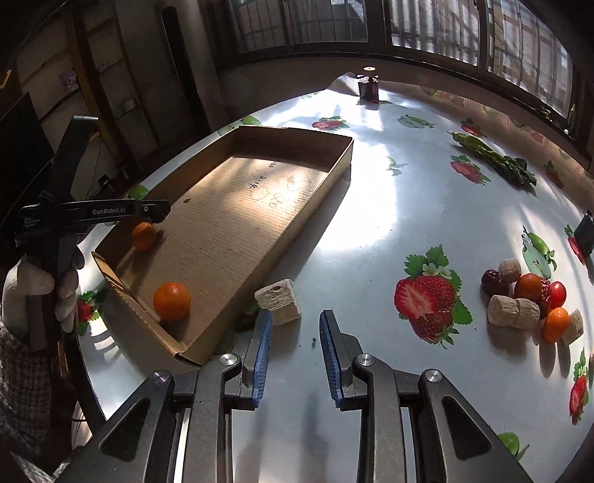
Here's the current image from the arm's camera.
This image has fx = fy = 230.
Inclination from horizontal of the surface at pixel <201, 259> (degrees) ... 1
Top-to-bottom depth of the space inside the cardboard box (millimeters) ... 33
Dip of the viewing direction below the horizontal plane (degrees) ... 49
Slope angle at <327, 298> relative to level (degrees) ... 0
